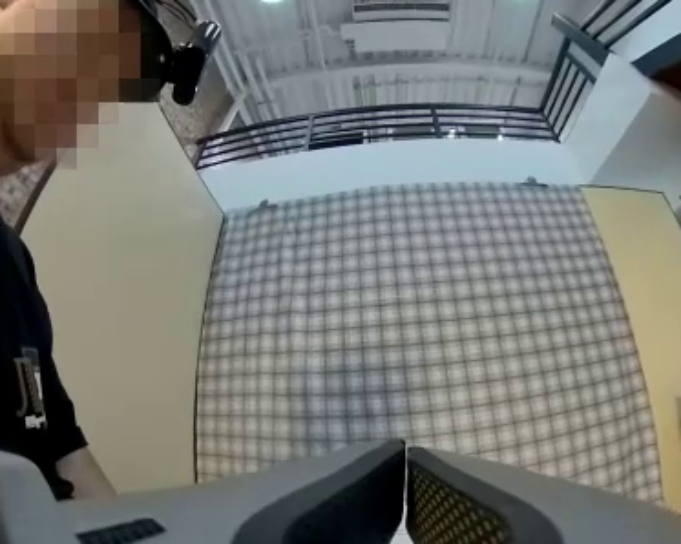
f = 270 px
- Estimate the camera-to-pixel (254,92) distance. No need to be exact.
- 4.4 meters
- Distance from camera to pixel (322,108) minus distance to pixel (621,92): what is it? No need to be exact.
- 2.9 meters
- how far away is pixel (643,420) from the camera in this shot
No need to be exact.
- 0.6 meters
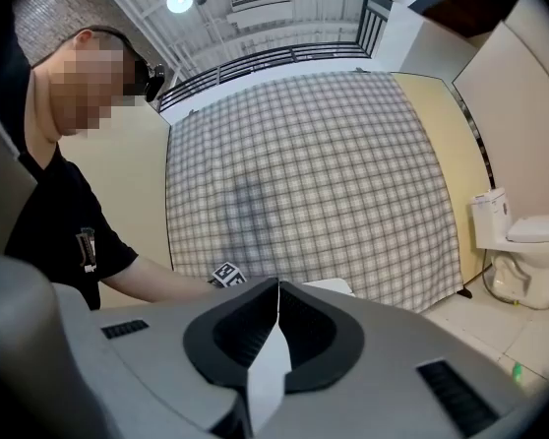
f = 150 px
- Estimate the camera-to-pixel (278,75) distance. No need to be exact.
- 1.6 meters
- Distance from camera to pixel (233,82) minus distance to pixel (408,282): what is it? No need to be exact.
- 1.1 meters
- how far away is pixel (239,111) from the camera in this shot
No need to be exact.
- 0.9 meters
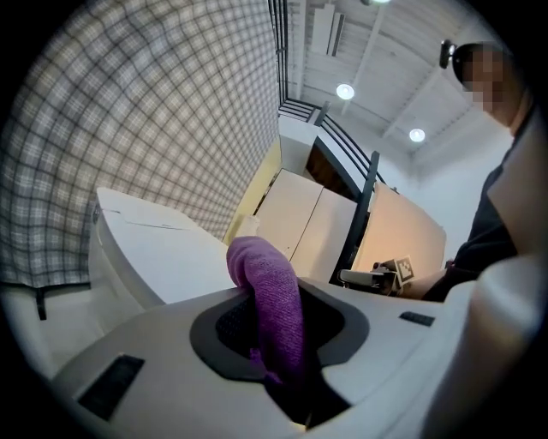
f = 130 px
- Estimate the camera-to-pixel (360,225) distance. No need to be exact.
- 2.2 meters
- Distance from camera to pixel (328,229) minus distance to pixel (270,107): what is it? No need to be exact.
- 1.1 meters
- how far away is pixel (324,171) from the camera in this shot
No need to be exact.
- 3.1 meters
